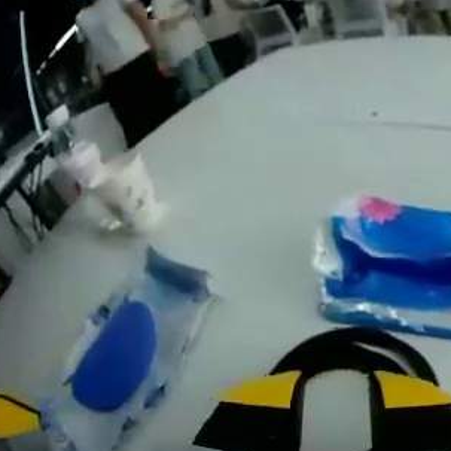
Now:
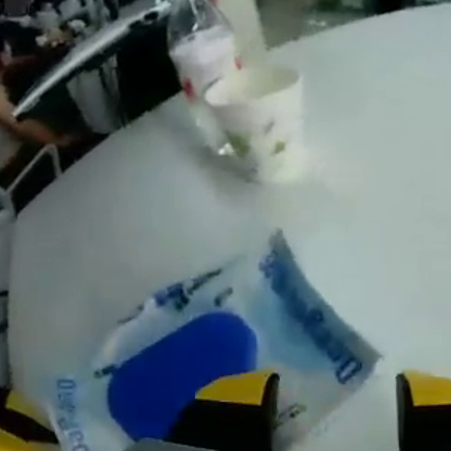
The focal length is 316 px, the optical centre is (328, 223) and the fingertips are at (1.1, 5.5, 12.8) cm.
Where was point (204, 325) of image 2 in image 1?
[121, 315]
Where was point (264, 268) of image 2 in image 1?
[145, 268]
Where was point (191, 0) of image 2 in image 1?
[63, 127]
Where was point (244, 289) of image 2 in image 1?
[137, 284]
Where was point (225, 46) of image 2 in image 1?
[92, 151]
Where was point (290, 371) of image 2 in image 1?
[168, 312]
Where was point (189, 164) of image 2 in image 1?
[92, 243]
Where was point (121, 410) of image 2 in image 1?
[83, 394]
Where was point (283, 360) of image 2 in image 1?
[164, 310]
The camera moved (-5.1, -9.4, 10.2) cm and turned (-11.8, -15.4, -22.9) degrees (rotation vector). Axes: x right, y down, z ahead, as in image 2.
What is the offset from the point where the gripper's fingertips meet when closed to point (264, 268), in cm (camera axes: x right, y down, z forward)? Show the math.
In image 1: (145, 268)
Lens distortion: significant, but it mostly cancels in the depth
With the camera's turn undone = (145, 268) rotated by (11.8, 15.4, 22.9) degrees = (252, 151)
Disparity in y = 151 - 268 = -117 px
Pixels from centre = 151 - 223 = -72 px
Depth = (focal length × move down - pixels from centre × move ahead) / disparity = (316 × (-9.4) - (-72) × 10.2) / (-117) = (-2970.4 - (-734.4)) / (-117) = -2236 / (-117) = 19.1 cm
Right of the camera ≈ -4.0 cm
Down from the camera ≈ 2.8 cm
From the fingertips = (right, down, depth) - fingertips = (-4.0, 2.8, 19.1) - (1.1, 5.5, 12.8) = (-5.1, -2.7, 6.3) cm
Would the fingertips close on that exact spot? no
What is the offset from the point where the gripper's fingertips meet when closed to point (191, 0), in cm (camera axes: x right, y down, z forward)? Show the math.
In image 1: (63, 127)
Lens distortion: too large to triangulate
Depth by eye ≈ 18.5 cm
Right of the camera ≈ -10.8 cm
Down from the camera ≈ -17.5 cm
From the fingertips = (right, down, depth) - fingertips = (-10.8, -17.5, 18.5) - (1.1, 5.5, 12.8) = (-11.9, -23.0, 5.7) cm
Would the fingertips close on that exact spot? no
